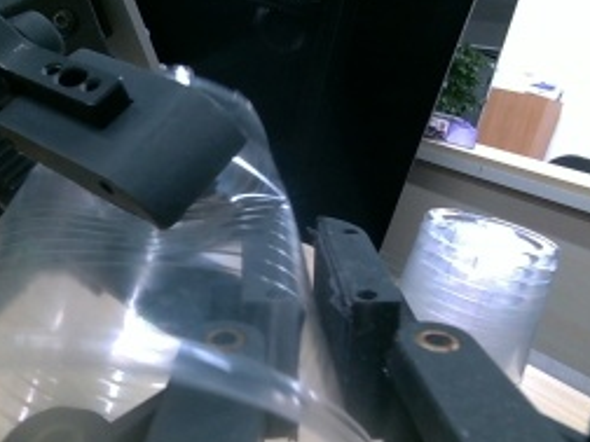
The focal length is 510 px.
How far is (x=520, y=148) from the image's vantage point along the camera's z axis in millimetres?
2052

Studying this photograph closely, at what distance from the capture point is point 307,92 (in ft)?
3.65

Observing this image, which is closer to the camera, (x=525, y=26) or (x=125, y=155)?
(x=125, y=155)

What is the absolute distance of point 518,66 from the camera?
7.166 ft

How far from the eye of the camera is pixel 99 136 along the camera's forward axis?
0.226 ft

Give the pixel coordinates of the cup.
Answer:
(85, 344)

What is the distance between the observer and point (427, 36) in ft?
3.83

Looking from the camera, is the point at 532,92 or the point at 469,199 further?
the point at 532,92

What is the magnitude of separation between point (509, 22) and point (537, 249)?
228.9 centimetres

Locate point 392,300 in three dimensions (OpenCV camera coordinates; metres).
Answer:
(0.015, 0.013, 0.082)

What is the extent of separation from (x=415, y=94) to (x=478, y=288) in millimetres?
1105

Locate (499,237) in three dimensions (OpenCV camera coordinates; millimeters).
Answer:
(74, 6, 190)

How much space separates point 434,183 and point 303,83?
2.832ft

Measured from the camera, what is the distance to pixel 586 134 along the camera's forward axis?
6.602ft

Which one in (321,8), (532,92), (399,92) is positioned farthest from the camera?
(532,92)

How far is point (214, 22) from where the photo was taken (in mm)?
1135

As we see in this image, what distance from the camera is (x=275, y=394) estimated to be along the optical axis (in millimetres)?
66

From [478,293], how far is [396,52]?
106.3cm
